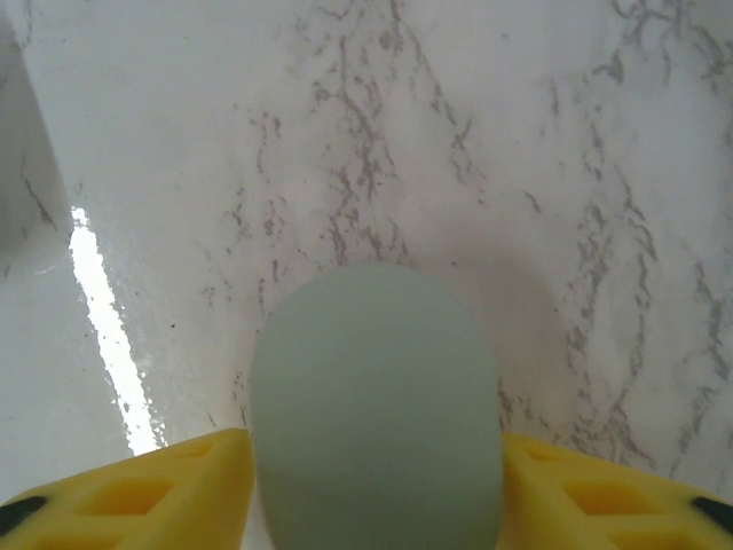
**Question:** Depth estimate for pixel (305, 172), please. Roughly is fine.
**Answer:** ~10 cm

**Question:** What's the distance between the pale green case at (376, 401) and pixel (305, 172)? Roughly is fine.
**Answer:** ~5 cm

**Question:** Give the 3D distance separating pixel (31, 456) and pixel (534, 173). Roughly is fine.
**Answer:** ~13 cm

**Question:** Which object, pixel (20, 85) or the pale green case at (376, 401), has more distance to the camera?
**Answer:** Pixel (20, 85)

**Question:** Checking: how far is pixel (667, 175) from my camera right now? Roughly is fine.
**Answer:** ~9 cm

